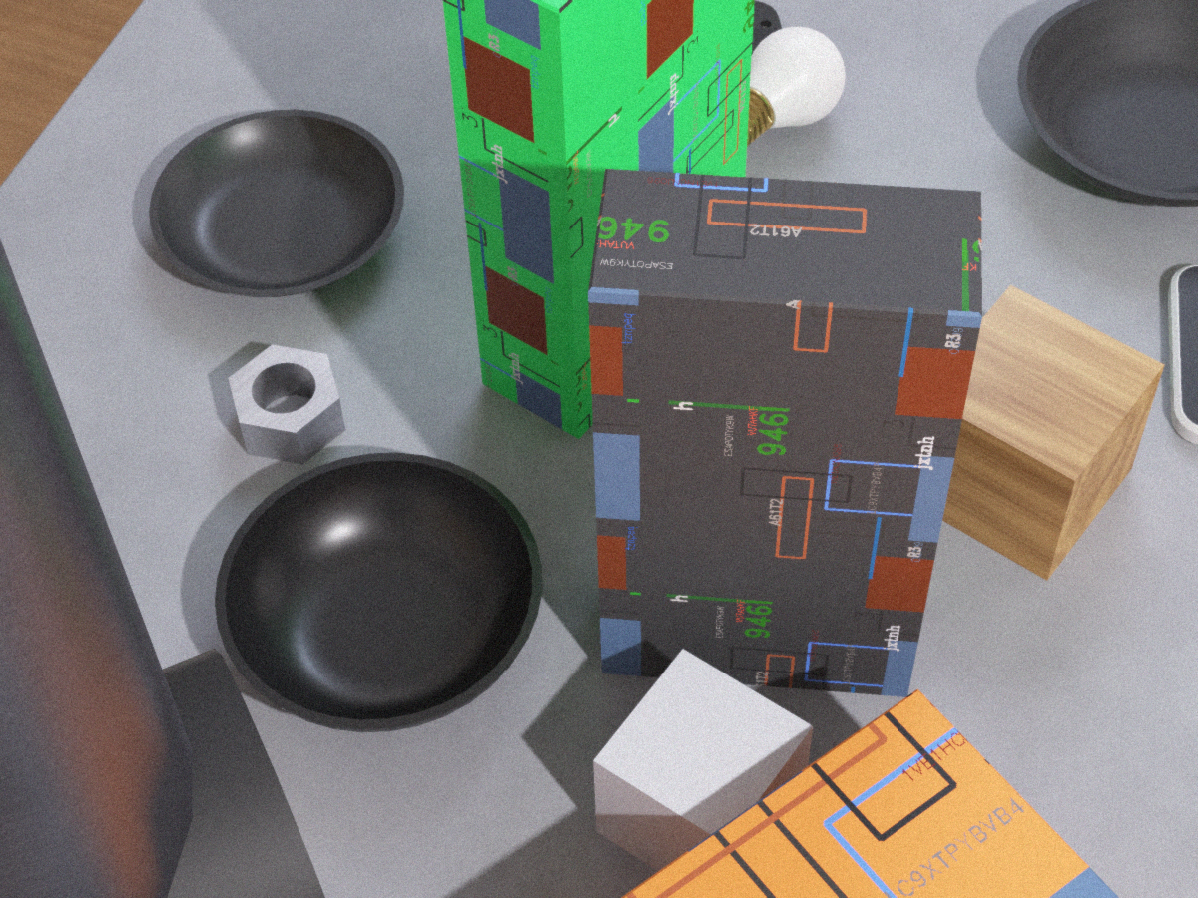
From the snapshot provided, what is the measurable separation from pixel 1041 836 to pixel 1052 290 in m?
0.241

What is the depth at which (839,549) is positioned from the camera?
1.820 feet

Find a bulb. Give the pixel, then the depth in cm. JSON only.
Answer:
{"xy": [793, 80], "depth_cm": 72.6}

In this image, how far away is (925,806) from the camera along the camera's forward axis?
20.69 inches

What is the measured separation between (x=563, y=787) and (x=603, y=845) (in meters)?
0.021

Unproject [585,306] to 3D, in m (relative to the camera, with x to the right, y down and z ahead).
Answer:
(-0.004, -0.042, 0.626)

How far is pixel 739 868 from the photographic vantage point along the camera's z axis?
51.7 centimetres

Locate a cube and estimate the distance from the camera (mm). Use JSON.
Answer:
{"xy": [692, 761], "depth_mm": 556}

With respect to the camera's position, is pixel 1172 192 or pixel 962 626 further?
pixel 1172 192

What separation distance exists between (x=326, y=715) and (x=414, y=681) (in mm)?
38

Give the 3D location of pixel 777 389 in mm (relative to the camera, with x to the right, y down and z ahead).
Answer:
(43, -14, 503)

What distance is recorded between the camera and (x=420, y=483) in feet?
2.097

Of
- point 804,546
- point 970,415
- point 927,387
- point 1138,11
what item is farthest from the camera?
point 1138,11

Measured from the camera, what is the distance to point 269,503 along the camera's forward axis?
62.8 cm

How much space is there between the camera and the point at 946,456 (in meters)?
0.518

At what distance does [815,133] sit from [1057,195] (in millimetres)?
88

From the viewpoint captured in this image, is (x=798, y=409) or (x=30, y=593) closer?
(x=30, y=593)

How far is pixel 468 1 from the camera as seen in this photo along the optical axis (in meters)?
0.547

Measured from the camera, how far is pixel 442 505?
64.0cm
